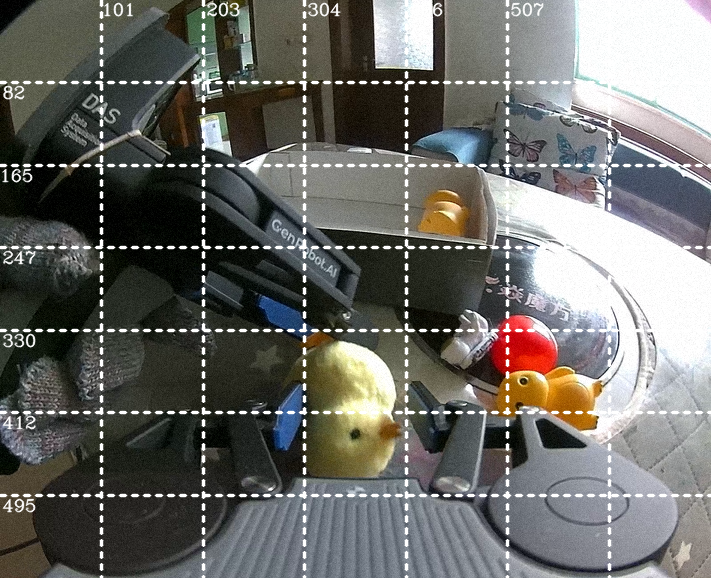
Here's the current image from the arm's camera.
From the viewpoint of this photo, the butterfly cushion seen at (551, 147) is 1197 mm away.
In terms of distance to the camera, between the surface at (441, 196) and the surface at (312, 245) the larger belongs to the surface at (441, 196).
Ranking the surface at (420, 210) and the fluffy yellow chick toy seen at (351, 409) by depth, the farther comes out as the surface at (420, 210).
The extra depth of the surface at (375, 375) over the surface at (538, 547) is 97 mm.
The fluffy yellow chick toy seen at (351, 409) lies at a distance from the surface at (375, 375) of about 17 mm.
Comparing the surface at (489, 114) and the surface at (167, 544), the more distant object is the surface at (489, 114).
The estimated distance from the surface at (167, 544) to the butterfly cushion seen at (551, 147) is 1688 mm.
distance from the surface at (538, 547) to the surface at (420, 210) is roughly 396 mm
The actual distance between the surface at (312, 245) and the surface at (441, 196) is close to 253 mm.
